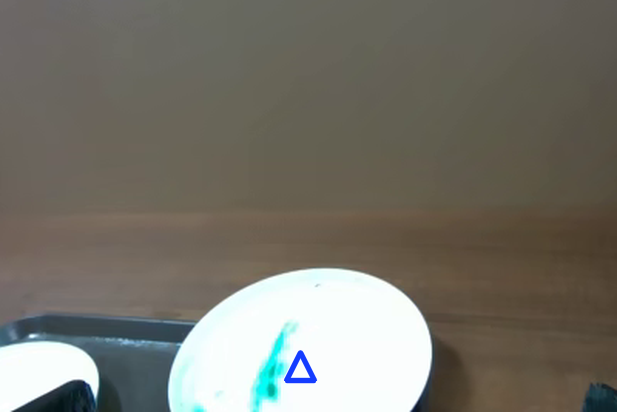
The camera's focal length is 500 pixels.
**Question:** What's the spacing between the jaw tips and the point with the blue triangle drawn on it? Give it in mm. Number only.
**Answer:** 282

